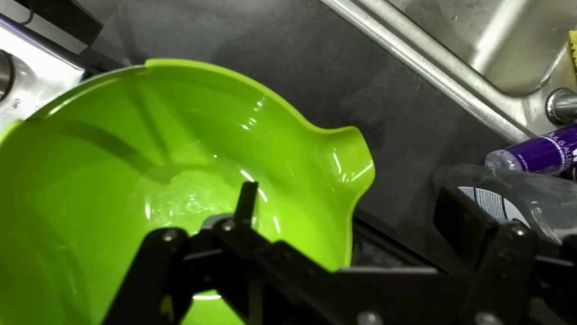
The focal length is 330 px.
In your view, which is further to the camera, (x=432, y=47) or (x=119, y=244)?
(x=432, y=47)

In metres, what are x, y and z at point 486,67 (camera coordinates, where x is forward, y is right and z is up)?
(0.406, 0.243, 0.116)

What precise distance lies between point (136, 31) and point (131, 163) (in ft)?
0.593

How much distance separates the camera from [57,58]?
0.252 meters

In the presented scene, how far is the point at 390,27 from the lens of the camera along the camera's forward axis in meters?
0.375

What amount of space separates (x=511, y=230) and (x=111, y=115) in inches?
7.82

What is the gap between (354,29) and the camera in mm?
372

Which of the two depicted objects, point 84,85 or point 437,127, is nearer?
point 84,85

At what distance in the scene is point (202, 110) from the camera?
0.666 ft

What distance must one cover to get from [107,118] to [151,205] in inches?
2.67

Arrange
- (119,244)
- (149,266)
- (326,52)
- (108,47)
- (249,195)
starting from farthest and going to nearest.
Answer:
(326,52), (108,47), (119,244), (249,195), (149,266)

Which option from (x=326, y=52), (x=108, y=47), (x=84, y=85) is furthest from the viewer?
(x=326, y=52)

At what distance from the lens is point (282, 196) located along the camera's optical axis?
231mm

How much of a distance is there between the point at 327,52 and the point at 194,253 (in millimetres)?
311

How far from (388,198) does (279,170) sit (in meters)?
0.218

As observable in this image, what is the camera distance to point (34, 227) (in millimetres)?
185

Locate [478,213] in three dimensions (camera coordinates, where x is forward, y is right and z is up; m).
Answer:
(0.129, 0.074, -0.020)

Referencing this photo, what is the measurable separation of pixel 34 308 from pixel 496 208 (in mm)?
359

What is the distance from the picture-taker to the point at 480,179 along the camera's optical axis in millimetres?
329

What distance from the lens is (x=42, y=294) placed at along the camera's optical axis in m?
0.187

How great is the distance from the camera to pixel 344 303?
7.3 centimetres

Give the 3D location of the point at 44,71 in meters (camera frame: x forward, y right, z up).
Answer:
(0.252, -0.186, 0.069)

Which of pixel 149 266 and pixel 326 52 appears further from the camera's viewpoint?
pixel 326 52
